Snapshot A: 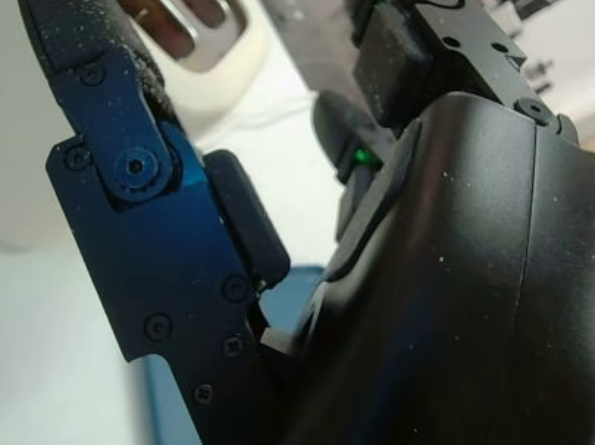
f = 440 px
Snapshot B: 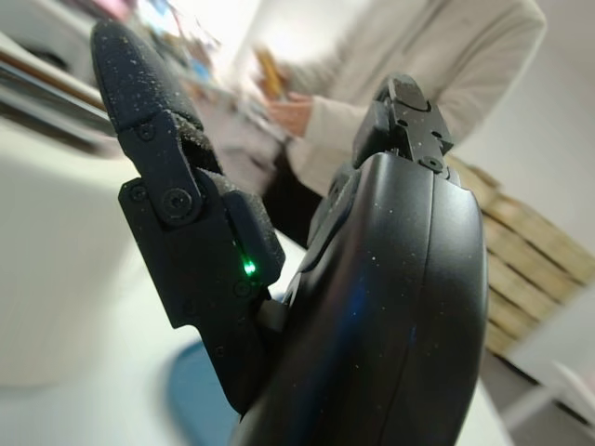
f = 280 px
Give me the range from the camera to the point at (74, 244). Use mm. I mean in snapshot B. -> 127 mm.
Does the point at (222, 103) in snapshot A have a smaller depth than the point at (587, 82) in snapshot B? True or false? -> True.
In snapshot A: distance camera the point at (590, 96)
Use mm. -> 2630 mm.
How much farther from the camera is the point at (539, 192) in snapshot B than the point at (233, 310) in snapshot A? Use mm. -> 2458 mm.
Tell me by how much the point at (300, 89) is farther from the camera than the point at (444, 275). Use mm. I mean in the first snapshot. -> 613 mm.
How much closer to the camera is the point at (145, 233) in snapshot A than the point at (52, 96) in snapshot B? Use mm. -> 78 mm.
